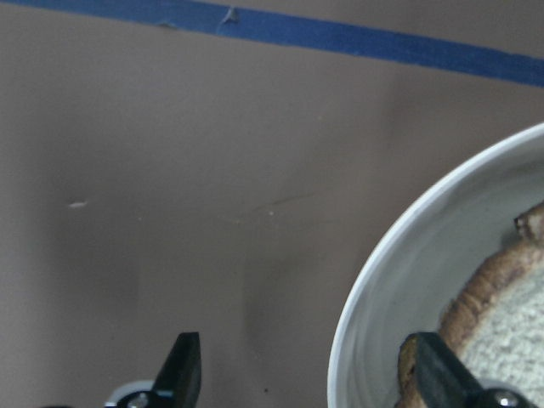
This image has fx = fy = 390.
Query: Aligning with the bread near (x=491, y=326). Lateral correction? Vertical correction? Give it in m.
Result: right: 0.068 m; up: 0.014 m
